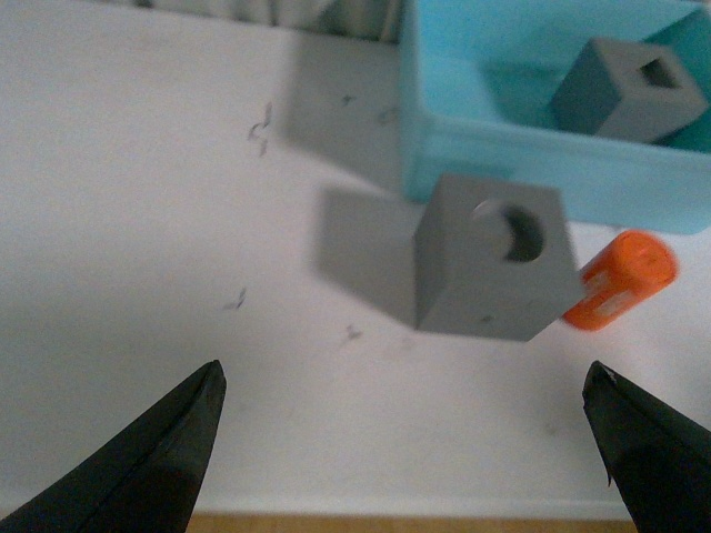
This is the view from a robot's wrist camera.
- distance from fingertips to the orange cylinder near (636,265) (centimeters): 26.9
